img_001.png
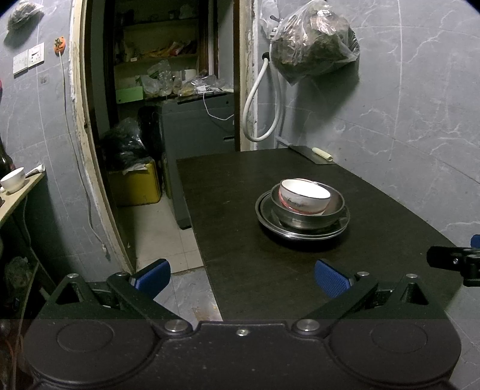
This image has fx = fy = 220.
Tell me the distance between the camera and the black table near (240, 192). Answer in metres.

0.487

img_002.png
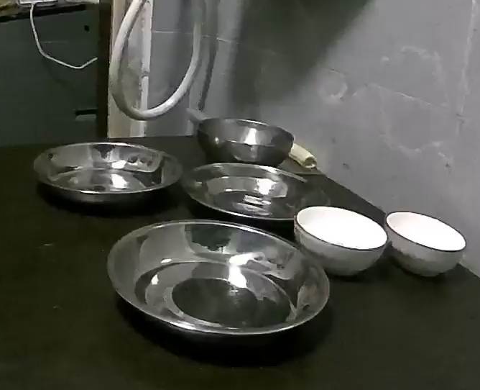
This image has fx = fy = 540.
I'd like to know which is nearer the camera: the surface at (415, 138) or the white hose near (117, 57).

surface at (415, 138)

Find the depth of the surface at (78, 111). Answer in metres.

1.320

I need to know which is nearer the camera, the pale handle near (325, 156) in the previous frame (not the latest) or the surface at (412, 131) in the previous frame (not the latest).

surface at (412, 131) in the previous frame (not the latest)

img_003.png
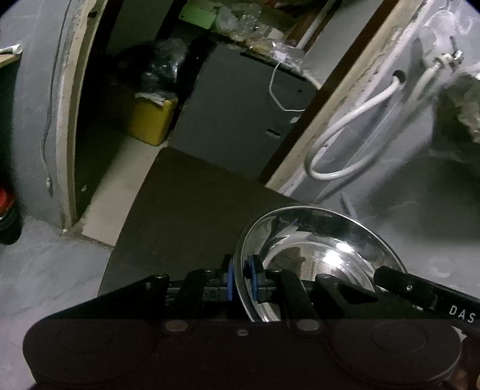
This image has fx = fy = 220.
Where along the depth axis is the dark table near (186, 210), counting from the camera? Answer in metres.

0.245

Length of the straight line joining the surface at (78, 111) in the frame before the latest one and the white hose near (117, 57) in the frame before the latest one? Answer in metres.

0.532

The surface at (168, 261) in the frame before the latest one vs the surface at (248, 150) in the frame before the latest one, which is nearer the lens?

surface at (168, 261) in the frame before the latest one

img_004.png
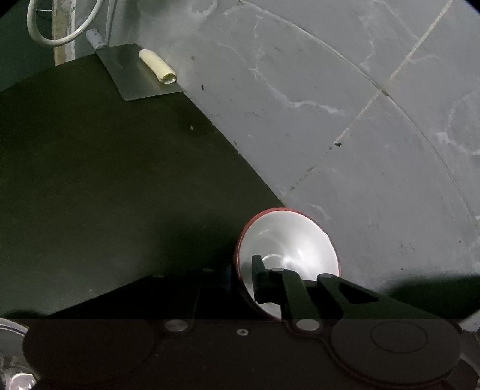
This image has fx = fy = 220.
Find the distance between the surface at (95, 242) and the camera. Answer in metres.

0.139

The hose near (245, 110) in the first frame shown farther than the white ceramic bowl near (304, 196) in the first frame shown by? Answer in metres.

0.461

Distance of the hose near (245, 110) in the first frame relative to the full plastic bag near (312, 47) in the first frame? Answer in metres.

0.370

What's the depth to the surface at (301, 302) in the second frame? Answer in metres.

0.381

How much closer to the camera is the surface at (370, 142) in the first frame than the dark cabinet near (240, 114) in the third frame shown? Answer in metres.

0.362

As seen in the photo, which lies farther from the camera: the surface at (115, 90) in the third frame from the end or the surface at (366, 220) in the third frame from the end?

surface at (115, 90) in the third frame from the end

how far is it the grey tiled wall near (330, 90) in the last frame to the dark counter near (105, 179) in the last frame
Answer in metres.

0.193

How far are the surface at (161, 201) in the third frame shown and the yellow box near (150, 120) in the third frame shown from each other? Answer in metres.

1.298

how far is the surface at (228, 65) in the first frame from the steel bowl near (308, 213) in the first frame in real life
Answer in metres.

1.420

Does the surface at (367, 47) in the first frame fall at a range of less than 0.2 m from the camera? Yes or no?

No.

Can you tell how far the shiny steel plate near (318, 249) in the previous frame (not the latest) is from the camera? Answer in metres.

0.210

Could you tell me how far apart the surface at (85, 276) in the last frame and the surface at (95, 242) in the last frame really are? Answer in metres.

0.027

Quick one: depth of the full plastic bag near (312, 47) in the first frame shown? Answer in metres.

0.453

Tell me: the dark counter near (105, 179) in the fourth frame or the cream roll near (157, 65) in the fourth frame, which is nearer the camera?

dark counter

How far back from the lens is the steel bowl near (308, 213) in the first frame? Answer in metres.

0.334

